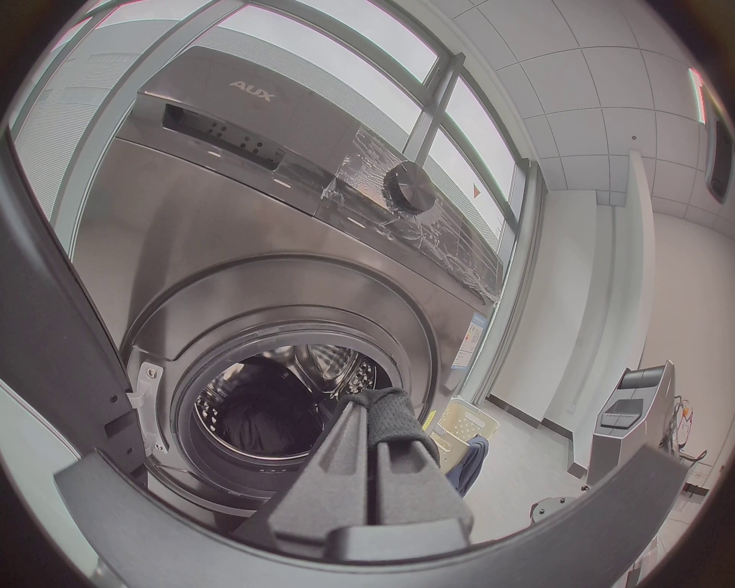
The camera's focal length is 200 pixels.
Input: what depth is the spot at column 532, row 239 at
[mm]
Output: Around 1756 mm.
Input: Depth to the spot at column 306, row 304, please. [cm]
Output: Around 19.3 cm.
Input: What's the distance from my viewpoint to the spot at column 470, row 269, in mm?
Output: Around 285 mm.
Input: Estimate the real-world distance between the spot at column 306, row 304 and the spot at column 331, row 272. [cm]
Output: Around 4.1 cm.
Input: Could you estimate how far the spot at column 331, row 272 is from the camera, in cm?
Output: Around 19.5 cm.
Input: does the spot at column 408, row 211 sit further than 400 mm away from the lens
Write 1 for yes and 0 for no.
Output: 0
